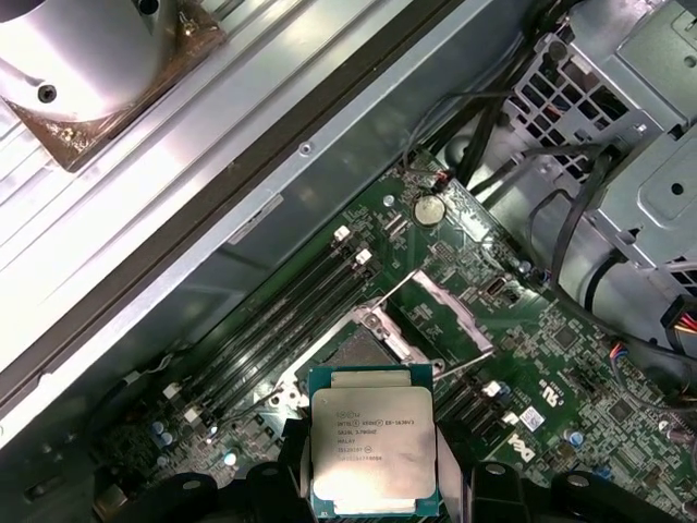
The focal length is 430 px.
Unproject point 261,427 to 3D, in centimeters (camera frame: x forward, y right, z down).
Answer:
(28.3, -5.7, 10.6)

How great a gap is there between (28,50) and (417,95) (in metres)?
0.24

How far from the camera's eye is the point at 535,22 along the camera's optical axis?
24.3cm

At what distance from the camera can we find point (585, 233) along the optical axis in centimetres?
30.1

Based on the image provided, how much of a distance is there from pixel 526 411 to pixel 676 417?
3.77 inches

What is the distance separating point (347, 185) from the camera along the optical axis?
0.26 m

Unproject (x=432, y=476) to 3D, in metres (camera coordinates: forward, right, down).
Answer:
(0.144, 0.028, 0.070)

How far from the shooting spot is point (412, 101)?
8.08 inches

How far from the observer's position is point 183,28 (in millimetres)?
317

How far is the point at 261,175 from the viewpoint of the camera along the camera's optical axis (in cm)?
14.4

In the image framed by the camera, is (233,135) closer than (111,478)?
No

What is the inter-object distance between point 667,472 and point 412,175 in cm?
25.3

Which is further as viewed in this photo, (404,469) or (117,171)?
(117,171)

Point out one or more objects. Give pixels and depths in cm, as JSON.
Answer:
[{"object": "cpu", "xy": [373, 449], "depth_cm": 14.6}]

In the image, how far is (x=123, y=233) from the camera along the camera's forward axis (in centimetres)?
31.5

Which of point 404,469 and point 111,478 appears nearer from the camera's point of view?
point 404,469

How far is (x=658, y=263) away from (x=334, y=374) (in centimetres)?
16.7

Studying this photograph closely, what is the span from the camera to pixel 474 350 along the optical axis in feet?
0.93
